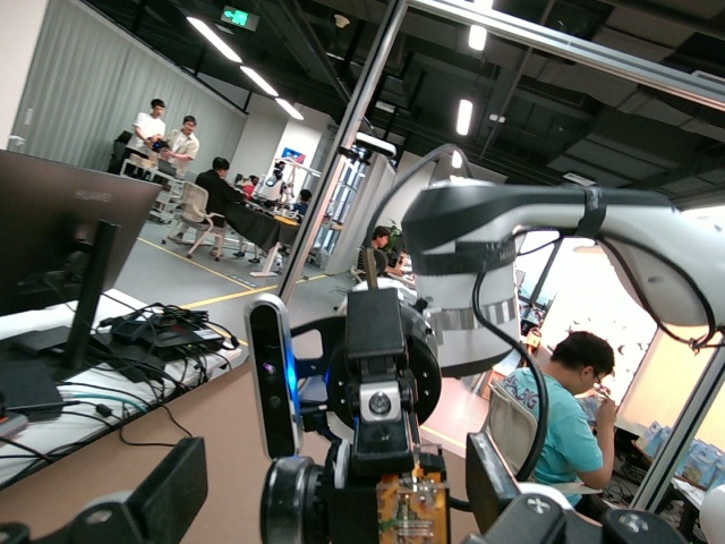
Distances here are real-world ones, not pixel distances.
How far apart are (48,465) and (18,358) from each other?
12.93 inches

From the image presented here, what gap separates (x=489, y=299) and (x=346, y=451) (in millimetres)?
295

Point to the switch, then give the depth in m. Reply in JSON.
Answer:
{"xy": [409, 507], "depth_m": 0.173}

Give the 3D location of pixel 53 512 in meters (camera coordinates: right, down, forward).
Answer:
(-0.438, 0.331, 0.612)

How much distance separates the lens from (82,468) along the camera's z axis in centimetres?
70.5

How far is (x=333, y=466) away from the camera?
0.615ft

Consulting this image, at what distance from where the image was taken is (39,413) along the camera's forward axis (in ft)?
2.539

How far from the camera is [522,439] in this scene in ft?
5.493

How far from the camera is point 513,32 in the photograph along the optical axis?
3.890 ft

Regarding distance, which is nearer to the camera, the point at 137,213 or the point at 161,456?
the point at 161,456

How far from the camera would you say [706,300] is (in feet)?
1.481

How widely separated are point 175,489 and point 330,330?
0.676ft

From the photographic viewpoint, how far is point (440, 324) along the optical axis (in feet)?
1.497

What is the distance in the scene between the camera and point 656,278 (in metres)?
0.468

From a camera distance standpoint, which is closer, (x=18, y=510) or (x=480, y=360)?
(x=480, y=360)

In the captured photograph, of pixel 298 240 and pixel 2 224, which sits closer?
pixel 2 224

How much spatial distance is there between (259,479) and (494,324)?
2.072 ft

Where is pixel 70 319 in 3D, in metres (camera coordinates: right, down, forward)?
(-0.762, 0.108, 1.122)
